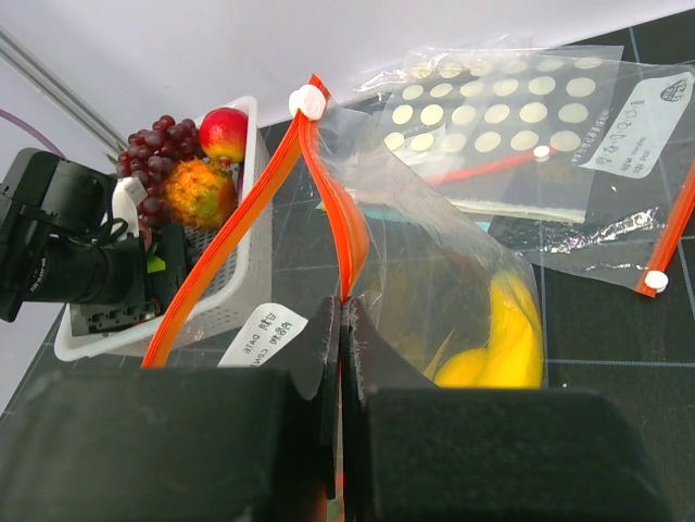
Say how far pixel column 80, row 200 is from pixel column 519, row 350.
A) 36.3 centimeters
B) 22.4 centimeters
Answer: A
Say how far pixel column 325, row 90 is from pixel column 491, row 99.
A) 17.7 centimeters
B) 185.3 centimeters
C) 84.8 centimeters
D) 38.8 centimeters
Answer: D
Say how far pixel column 119, row 95 is from pixel column 525, row 293.
A) 78.5 centimeters
B) 21.8 centimeters
C) 11.5 centimeters
D) 41.4 centimeters
Answer: A
How far into the scene is pixel column 80, row 200, counting from the camera?
A) 357.4 centimeters
B) 34.5 centimeters
C) 75.2 centimeters
D) 164.0 centimeters
Answer: B
How far into the scene is pixel column 325, row 90, counting from the camera?
A) 11.3 centimeters
B) 19.1 centimeters
C) 6.7 centimeters
Answer: B
Give me the range from the camera to pixel column 119, row 95.
A) 48.0 centimeters
B) 77.6 centimeters
Answer: B
quick q: pixel column 519, row 350 under 50 centimeters from the cam?
A) No
B) Yes
Answer: B
